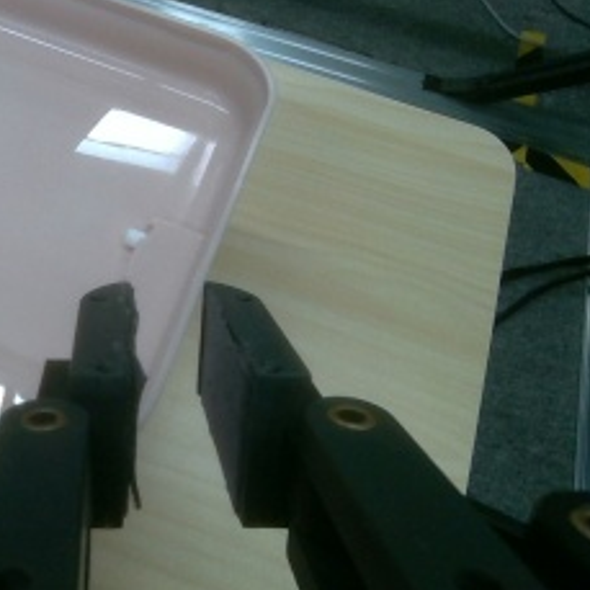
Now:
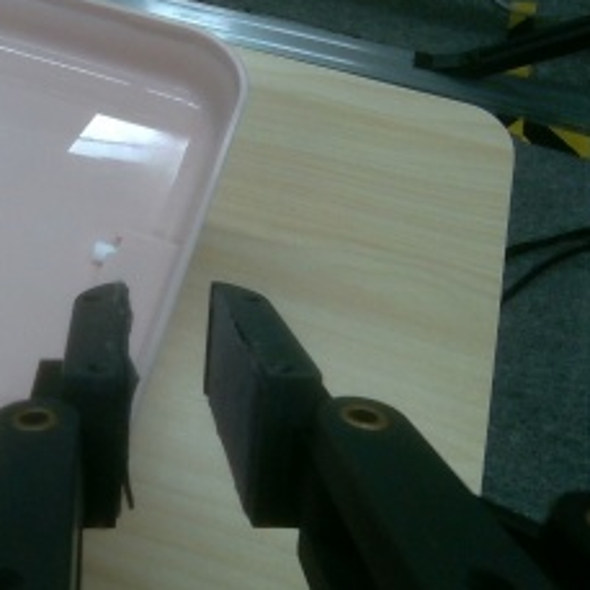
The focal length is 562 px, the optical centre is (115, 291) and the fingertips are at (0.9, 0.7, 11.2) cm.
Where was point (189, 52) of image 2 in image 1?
[222, 60]
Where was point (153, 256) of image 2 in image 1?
[182, 246]
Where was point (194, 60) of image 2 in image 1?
[226, 68]
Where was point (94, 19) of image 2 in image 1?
[133, 22]
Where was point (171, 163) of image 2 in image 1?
[199, 161]
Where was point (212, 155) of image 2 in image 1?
[239, 157]
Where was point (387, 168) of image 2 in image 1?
[395, 181]
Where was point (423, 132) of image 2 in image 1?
[431, 149]
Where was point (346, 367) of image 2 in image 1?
[346, 365]
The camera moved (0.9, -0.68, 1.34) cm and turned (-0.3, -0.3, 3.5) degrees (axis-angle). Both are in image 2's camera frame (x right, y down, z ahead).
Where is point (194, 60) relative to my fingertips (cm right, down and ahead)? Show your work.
Match in image 1: (226, 68)
Lens distortion: small
Without the rotation = (226, 68) rotated by (0.3, 0.3, -3.5) degrees = (215, 58)
Shift in x = 215 - 194 = 21 px
Pixels from centre = 215 - 115 = 100 px
Depth = (focal length * move right - pixels from centre * move ahead) / shift = (562 * 0.9 - 100 * 1.34) / 21 = (505.8 - 134) / 21 = 371.8 / 21 = 17.7 cm
Right of the camera = (x - centre x) * depth / focal length = (194 - 115) * 17.7 / 562 = 2.5 cm
Down from the camera = (y - centre y) * depth / focal length = (60 - 291) * 17.7 / 562 = -7.3 cm
From the fingertips = (right, down, depth) - fingertips = (2.5, -7.3, 17.7) - (0.9, 0.7, 11.2) = (1.6, -8.0, 6.5) cm
Between the fingers? no
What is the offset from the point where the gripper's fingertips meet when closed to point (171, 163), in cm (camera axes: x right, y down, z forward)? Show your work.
Match in image 1: (199, 161)
Lens distortion: small
Without the rotation = (199, 161) rotated by (0.3, 0.3, -3.5) degrees = (194, 153)
Shift in x = 194 - 171 = 23 px
Pixels from centre = 194 - 115 = 79 px
Depth = (focal length * move right - pixels from centre * move ahead) / shift = (562 * 0.9 - 79 * 1.34) / 23 = (505.8 - 105.86) / 23 = 399.94 / 23 = 17.4 cm
Right of the camera = (x - centre x) * depth / focal length = (171 - 115) * 17.4 / 562 = 1.7 cm
Down from the camera = (y - centre y) * depth / focal length = (163 - 291) * 17.4 / 562 = -4.0 cm
From the fingertips = (right, down, depth) - fingertips = (1.7, -4.0, 17.4) - (0.9, 0.7, 11.2) = (0.8, -4.7, 6.2) cm
Between the fingers? no
